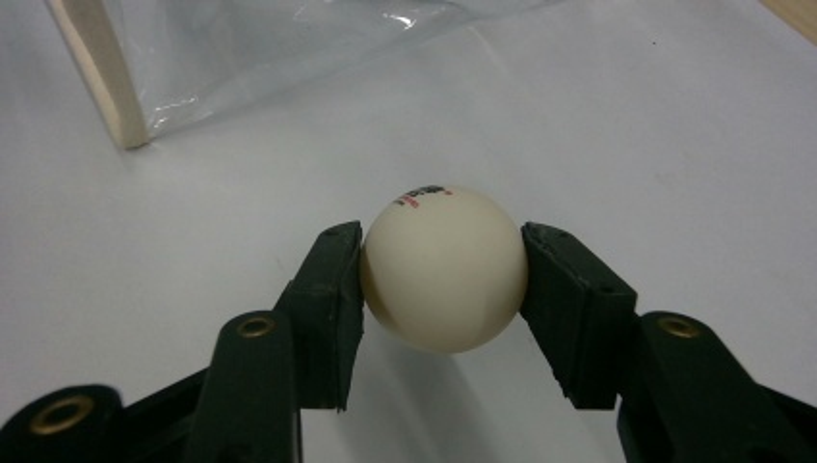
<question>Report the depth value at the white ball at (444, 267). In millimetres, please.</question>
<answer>The camera is 72 millimetres from the white ball at (444, 267).</answer>
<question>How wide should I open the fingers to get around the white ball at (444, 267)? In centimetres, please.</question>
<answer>Just about 3.1 centimetres.</answer>
